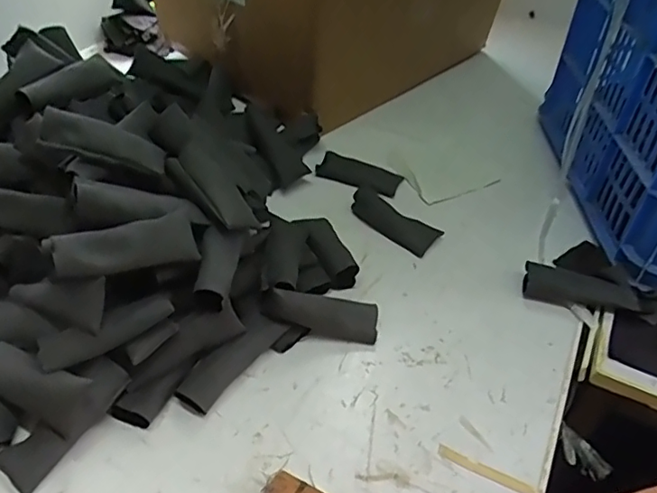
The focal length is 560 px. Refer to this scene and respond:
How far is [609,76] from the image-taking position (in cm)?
66.0

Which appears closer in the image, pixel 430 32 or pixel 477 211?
pixel 477 211

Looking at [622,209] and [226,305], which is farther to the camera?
[622,209]

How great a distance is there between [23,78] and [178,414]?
0.38 metres

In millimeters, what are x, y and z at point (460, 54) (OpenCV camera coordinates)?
(236, -342, 995)

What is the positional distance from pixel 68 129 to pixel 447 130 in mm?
527

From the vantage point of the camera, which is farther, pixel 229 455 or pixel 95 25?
pixel 95 25

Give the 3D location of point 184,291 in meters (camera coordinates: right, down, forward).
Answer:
(-0.117, 0.036, 0.454)

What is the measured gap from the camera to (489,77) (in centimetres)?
91.1

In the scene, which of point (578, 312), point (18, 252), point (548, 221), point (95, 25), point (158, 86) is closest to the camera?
point (18, 252)

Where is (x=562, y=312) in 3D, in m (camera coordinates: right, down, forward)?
(0.231, 0.065, 0.549)

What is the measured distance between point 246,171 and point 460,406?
29.3 centimetres

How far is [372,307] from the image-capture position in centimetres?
52.4

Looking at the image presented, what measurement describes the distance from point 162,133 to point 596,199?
474 millimetres

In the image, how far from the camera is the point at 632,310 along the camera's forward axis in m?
0.53

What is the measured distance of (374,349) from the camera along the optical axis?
0.51 metres

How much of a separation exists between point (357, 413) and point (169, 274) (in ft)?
0.63

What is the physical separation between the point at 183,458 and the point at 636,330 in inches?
16.68

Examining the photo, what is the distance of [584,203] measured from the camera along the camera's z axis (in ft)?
2.12

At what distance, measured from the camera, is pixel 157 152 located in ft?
1.64

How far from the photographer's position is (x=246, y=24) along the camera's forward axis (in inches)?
28.72

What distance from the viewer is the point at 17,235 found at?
1.611 ft

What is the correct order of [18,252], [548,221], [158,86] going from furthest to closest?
[158,86]
[548,221]
[18,252]
